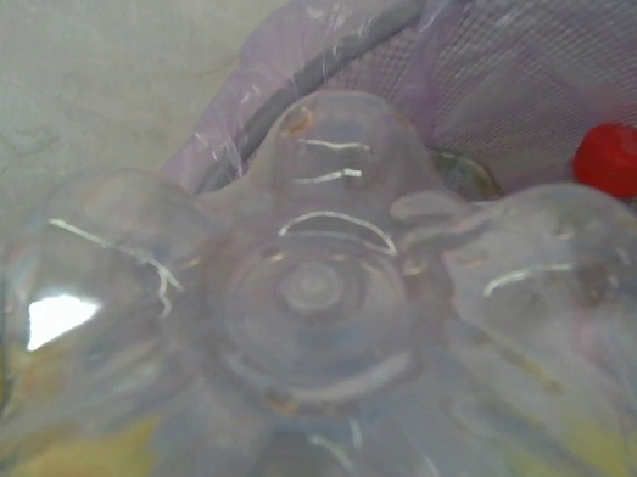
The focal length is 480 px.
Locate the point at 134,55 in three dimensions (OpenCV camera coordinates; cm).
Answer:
(-20.1, -20.0, 52.2)

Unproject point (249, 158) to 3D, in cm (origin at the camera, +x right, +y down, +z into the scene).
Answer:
(-2.2, -2.5, 15.3)

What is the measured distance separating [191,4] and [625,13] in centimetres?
47.2

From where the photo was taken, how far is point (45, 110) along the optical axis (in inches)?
21.72

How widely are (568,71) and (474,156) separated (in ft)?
0.196

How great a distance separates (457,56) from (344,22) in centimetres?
4.1

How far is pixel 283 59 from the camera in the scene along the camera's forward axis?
0.456 ft

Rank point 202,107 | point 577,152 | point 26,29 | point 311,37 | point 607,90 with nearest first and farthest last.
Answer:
point 311,37, point 607,90, point 577,152, point 202,107, point 26,29

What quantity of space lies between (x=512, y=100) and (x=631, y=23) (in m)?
0.048

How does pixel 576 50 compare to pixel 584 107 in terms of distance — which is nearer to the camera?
pixel 576 50

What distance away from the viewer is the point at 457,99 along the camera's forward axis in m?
0.174

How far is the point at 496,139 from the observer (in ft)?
0.675

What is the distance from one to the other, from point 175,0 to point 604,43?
482 mm

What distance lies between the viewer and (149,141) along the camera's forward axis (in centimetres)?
50.0

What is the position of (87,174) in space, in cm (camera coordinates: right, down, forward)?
(-25.2, -7.0, 52.0)

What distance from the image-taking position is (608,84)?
0.165m

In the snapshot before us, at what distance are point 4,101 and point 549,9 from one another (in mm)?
633

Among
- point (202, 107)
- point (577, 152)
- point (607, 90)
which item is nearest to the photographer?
point (607, 90)

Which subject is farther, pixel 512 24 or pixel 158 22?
pixel 158 22

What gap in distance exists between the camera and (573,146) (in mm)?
202

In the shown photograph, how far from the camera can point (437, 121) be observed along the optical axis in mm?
186

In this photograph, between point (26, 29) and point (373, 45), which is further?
point (26, 29)

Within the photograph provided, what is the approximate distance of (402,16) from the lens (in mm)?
133
